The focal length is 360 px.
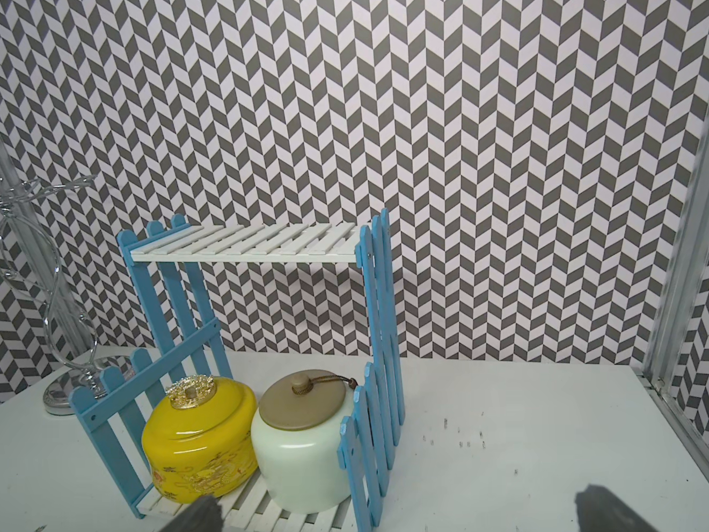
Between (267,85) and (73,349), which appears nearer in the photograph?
(267,85)

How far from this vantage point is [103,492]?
0.447 meters

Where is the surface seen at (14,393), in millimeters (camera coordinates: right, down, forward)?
(-694, 246, 757)

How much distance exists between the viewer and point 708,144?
1.504 feet

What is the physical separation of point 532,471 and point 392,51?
1.804 ft

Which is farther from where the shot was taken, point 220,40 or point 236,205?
point 236,205

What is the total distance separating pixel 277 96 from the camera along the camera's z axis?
1.893 feet

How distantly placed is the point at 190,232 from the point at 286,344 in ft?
1.074

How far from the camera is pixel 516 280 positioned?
1.919 feet

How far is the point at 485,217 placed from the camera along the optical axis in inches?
22.19

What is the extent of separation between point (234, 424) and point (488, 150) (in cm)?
48.7

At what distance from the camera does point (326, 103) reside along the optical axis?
1.848 feet

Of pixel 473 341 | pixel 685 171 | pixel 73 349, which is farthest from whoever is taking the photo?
pixel 73 349

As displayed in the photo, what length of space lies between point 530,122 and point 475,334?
328mm

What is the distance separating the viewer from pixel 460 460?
44.3 cm

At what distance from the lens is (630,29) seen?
1.485 feet

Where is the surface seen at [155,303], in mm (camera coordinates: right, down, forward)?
(-254, 47, 474)

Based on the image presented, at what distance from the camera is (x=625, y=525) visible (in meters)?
0.068

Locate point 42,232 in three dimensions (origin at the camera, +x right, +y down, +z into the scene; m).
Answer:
(-0.633, -0.059, 0.774)

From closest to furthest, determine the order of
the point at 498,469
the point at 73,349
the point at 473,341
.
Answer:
the point at 498,469
the point at 473,341
the point at 73,349

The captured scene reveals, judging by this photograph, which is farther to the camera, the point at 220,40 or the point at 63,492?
the point at 220,40

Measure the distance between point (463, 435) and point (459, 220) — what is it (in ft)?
0.993

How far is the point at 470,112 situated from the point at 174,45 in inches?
17.97
